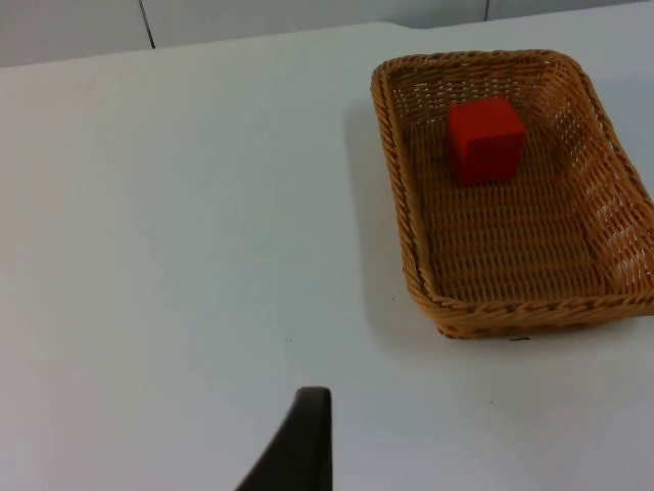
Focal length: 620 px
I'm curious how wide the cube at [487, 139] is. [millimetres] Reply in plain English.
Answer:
The width of the cube at [487, 139] is 64 millimetres.
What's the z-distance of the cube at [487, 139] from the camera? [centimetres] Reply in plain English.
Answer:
The cube at [487, 139] sits 49.4 centimetres from the camera.
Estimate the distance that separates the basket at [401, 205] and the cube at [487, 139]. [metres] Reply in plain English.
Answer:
The vector from the basket at [401, 205] to the cube at [487, 139] has a length of 0.100 metres.
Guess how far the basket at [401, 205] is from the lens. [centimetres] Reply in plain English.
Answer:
The estimated depth of the basket at [401, 205] from the camera is 45.2 centimetres.
